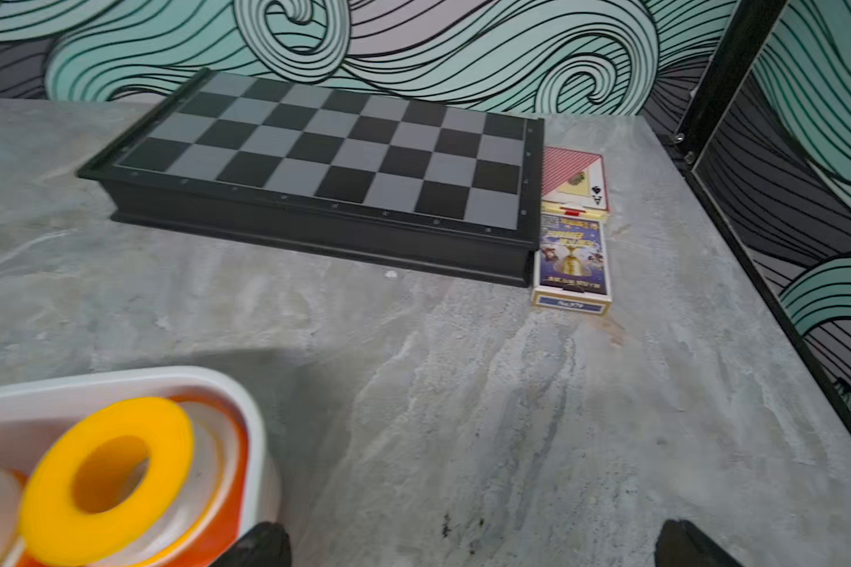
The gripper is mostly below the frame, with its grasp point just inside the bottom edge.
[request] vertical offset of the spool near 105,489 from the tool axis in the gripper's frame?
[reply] It's 3.7cm down in the gripper's frame.
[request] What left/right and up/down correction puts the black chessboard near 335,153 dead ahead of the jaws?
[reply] 11.7cm to the left and 5.8cm up.
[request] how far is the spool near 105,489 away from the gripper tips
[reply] 15.5cm away.
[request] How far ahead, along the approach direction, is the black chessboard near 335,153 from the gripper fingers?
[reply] About 30.0cm along the axis.
